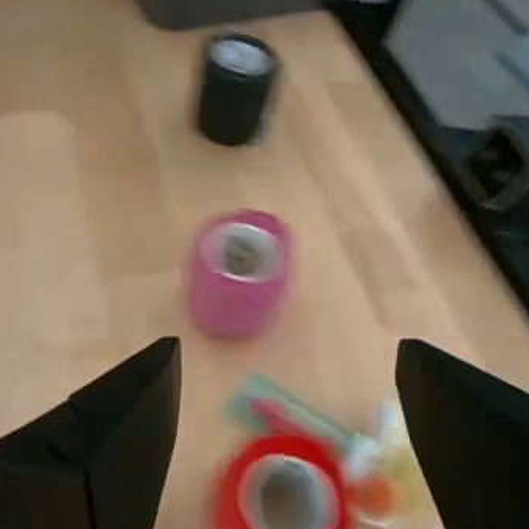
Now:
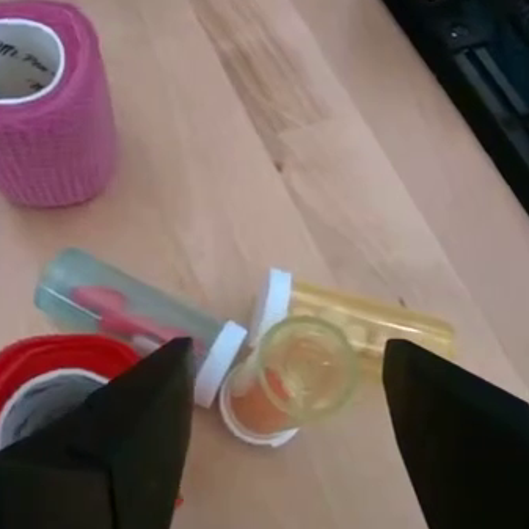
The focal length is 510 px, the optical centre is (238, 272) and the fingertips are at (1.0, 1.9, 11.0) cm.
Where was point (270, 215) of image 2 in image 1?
[375, 356]
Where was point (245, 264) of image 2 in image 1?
[357, 390]
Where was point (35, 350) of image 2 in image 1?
[259, 442]
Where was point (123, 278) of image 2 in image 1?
[284, 395]
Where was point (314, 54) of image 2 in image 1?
[404, 238]
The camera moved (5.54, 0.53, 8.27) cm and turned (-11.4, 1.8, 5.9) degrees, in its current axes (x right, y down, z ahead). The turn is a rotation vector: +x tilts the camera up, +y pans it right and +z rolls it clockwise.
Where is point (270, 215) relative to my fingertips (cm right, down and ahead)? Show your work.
In image 1: (375, 356)
Lens distortion: small
Corrected for the turn = (375, 356) rotated by (11.4, -1.8, -5.9) degrees = (359, 240)
Shift in x = 359 − 270 = 89 px
Pixels from centre = 359 − 238 = 121 px
Depth = (focal length × move right − pixels from centre × move ahead) / shift = (510 × 5.54 − 121 × 8.27) / 89 = (2825.4 − 1000.67) / 89 = 1824.73 / 89 = 20.5 cm
Right of the camera = (x − centre x) × depth / focal length = (270 − 238) × 20.5 / 510 = 1.3 cm
Down from the camera = (y − centre y) × depth / focal length = (215 − 272) × 20.5 / 510 = -2.3 cm
Offset = (right, down, depth) − fingertips = (1.3, -2.3, 20.5) − (1.0, 1.9, 11.0) = (0.3, -4.2, 9.5) cm
Between the fingers? no
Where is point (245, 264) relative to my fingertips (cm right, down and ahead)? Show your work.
In image 1: (357, 390)
Lens distortion: small
Corrected for the turn = (357, 390) rotated by (11.4, -1.8, -5.9) degrees = (344, 275)
Shift in x = 344 − 245 = 99 px
Pixels from centre = 344 − 238 = 106 px
Depth = (focal length × move right − pixels from centre × move ahead) / shift = (510 × 5.54 − 106 × 8.27) / 99 = (2825.4 − 876.62) / 99 = 1948.78 / 99 = 19.7 cm
Right of the camera = (x − centre x) × depth / focal length = (245 − 238) × 19.7 / 510 = 0.3 cm
Down from the camera = (y − centre y) × depth / focal length = (264 − 272) × 19.7 / 510 = -0.3 cm
Offset = (right, down, depth) − fingertips = (0.3, -0.3, 19.7) − (1.0, 1.9, 11.0) = (-0.7, -2.2, 8.7) cm
Between the fingers? no
